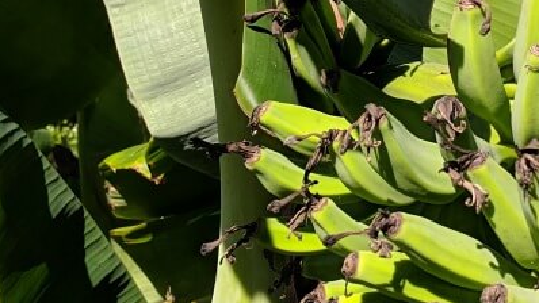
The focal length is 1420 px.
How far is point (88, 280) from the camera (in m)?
1.30
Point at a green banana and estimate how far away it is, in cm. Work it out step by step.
Location: (447, 252)
Opposite edges: (374, 222), (528, 284)
Apparent size = √((528 - 374)² + (284 - 222)²) = 166 px
Physical size ≈ 11.5 cm
Depth = focal length · physical size / apparent size = 1420 · 11.5 / 166 = 98.4 cm
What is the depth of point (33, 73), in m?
1.50
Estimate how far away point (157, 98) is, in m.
1.24
